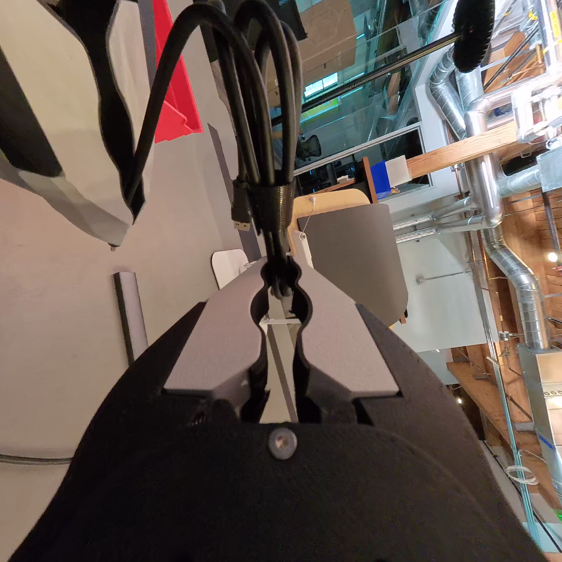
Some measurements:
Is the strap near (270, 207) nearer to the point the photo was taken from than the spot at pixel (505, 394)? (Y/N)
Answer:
Y
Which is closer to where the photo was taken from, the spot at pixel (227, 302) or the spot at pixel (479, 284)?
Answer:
the spot at pixel (227, 302)
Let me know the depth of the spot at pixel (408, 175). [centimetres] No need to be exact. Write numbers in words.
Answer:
one hundred fifty-eight centimetres
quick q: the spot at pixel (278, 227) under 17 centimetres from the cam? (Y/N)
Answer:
Y
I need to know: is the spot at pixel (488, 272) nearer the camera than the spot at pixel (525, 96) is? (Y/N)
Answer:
N
